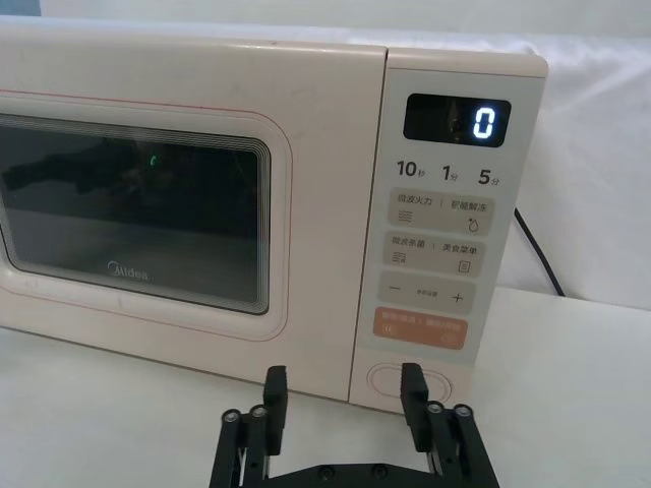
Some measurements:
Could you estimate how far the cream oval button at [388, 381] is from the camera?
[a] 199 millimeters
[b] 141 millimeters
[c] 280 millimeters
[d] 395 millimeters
[c] 280 millimeters
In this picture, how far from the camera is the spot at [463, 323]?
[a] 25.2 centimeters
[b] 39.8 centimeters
[a] 25.2 centimeters
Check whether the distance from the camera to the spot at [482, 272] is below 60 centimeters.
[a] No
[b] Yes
[b] Yes
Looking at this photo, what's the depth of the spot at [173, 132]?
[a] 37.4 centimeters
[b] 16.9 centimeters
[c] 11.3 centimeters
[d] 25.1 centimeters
[d] 25.1 centimeters
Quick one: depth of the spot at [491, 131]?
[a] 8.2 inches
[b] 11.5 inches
[a] 8.2 inches
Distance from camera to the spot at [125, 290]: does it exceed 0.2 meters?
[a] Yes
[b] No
[a] Yes
